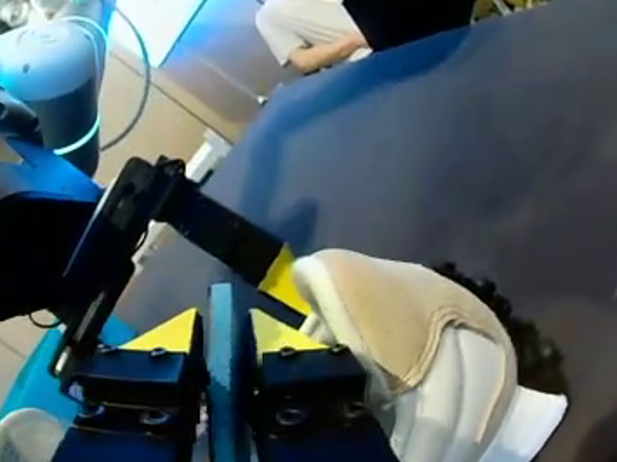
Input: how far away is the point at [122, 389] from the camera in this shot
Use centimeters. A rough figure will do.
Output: Roughly 7 cm
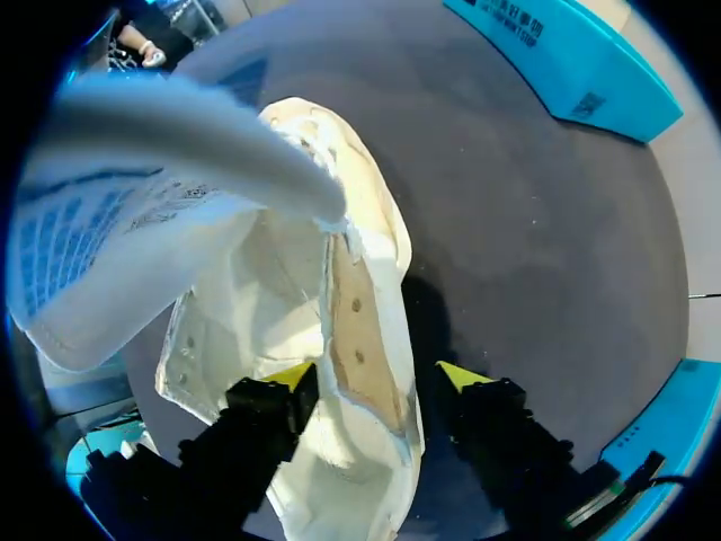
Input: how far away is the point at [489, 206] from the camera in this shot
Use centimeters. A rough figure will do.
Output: Roughly 16 cm
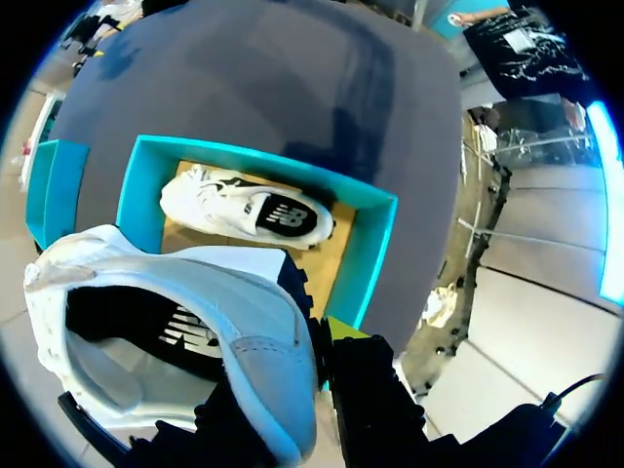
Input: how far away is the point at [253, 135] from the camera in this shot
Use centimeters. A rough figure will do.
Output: Roughly 34 cm
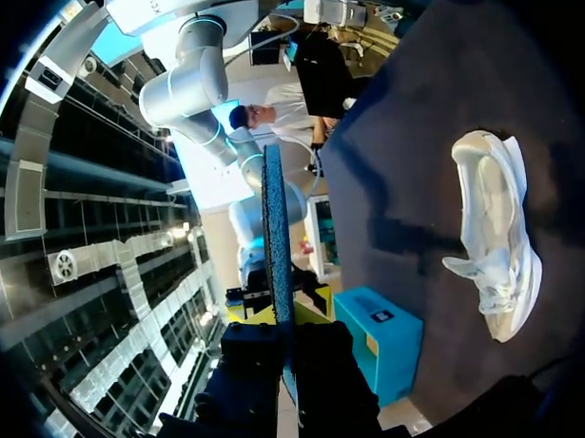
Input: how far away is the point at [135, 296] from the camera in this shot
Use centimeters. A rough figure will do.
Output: Roughly 312 cm
